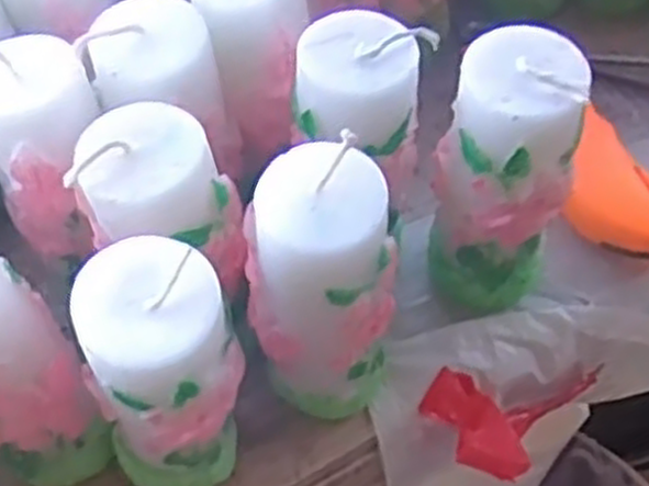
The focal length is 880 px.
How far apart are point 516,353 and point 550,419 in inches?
4.26

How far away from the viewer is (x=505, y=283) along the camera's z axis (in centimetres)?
31.7

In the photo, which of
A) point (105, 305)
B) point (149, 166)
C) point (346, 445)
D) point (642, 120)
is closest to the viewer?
point (105, 305)

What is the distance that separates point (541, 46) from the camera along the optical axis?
26.1 centimetres

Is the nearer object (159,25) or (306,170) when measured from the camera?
(306,170)

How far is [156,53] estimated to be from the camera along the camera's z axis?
0.27m

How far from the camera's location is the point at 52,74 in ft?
0.87

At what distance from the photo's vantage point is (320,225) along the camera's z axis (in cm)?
23.1

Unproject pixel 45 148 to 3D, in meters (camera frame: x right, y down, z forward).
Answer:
(-0.084, -0.028, 0.265)

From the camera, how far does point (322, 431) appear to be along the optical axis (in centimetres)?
30.8

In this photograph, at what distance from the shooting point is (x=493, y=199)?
275 mm

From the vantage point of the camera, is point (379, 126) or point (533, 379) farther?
point (533, 379)

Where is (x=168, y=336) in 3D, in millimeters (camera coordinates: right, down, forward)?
(-38, 23, 216)

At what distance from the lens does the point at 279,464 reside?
30.3cm

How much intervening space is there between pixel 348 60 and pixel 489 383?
0.13 metres

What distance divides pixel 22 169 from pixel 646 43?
0.29 m

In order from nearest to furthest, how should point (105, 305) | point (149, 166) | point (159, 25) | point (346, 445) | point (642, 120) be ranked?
1. point (105, 305)
2. point (149, 166)
3. point (159, 25)
4. point (346, 445)
5. point (642, 120)

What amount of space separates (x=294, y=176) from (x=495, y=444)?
0.13 m

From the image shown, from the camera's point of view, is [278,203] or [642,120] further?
[642,120]

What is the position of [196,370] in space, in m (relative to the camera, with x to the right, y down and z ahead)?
(-0.033, 0.033, 0.224)

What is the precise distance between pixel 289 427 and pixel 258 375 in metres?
0.02

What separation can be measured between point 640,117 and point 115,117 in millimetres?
236

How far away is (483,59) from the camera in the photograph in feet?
0.85
